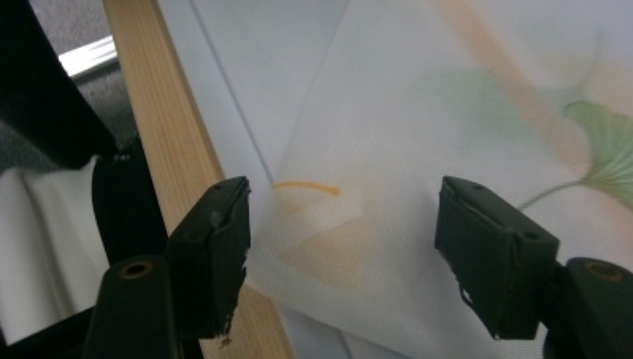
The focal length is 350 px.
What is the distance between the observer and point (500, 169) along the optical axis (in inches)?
4.57

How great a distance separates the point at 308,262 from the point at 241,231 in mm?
32

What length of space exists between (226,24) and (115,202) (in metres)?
0.143

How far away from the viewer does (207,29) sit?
146 mm

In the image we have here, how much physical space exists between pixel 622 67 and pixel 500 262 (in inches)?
4.41

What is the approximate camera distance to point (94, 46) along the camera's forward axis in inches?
35.04

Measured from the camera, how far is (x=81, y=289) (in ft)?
0.664

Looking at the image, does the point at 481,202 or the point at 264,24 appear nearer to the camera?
the point at 481,202

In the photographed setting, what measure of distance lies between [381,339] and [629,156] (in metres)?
0.102

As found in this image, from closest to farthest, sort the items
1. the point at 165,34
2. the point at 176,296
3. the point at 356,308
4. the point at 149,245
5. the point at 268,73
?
the point at 176,296
the point at 356,308
the point at 268,73
the point at 165,34
the point at 149,245

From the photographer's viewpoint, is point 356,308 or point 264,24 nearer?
point 356,308

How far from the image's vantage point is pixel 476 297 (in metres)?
0.076

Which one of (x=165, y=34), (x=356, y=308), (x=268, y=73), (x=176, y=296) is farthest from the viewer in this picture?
(x=165, y=34)

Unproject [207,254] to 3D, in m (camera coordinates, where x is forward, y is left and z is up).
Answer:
(0.066, 0.021, -0.015)

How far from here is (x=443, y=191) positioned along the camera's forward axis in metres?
0.089

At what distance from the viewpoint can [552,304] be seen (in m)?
0.063

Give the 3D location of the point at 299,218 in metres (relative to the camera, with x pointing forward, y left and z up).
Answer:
(0.116, 0.006, -0.013)

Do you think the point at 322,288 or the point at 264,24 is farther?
the point at 264,24

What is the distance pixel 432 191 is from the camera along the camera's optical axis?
11.6cm

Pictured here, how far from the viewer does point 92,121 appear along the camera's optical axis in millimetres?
307

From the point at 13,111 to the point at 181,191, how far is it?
8.66 inches

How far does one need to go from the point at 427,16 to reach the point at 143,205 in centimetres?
19.0

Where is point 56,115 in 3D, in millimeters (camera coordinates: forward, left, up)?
(278, 212, 52)
